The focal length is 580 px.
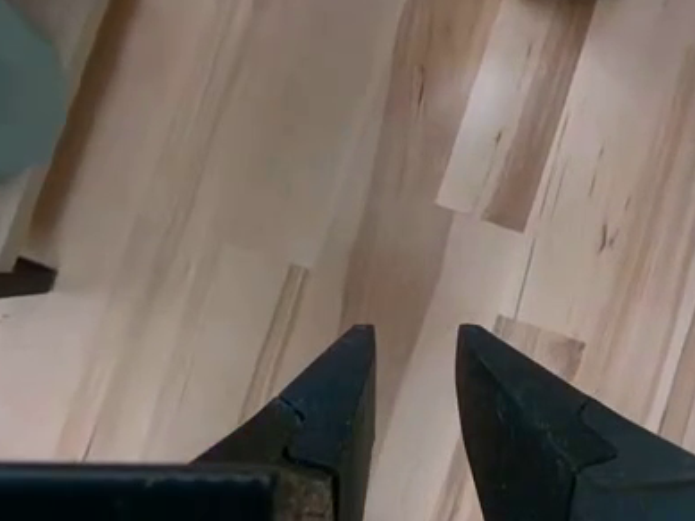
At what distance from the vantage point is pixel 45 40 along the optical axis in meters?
0.23

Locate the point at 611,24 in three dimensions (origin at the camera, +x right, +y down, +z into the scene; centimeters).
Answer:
(12.8, -11.5, 27.2)

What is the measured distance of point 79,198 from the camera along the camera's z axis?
27.8 centimetres

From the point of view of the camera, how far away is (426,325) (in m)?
0.27

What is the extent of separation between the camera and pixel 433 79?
274mm

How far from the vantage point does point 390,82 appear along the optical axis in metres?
0.28

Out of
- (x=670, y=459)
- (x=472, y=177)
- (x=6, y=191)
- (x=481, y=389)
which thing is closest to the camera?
(x=670, y=459)

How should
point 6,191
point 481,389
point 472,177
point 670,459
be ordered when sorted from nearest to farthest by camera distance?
point 670,459, point 481,389, point 6,191, point 472,177

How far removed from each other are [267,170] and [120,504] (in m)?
0.25

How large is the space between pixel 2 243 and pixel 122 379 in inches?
3.19

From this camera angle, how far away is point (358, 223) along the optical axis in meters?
0.27

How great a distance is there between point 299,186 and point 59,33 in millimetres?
117

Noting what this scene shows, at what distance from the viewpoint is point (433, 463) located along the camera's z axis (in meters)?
0.27

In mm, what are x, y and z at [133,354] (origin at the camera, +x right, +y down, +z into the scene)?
(-100, 44, 275)

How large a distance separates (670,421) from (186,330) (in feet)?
0.76

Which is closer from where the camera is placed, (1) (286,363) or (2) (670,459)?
(2) (670,459)

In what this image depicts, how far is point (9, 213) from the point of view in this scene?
235 millimetres

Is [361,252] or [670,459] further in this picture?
[361,252]

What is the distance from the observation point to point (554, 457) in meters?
0.06

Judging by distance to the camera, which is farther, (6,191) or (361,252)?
(361,252)

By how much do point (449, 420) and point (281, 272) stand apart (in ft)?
0.34

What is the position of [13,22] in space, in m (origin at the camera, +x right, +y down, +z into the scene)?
(-0.112, -0.080, 0.197)

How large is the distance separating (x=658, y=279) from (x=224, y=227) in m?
0.21
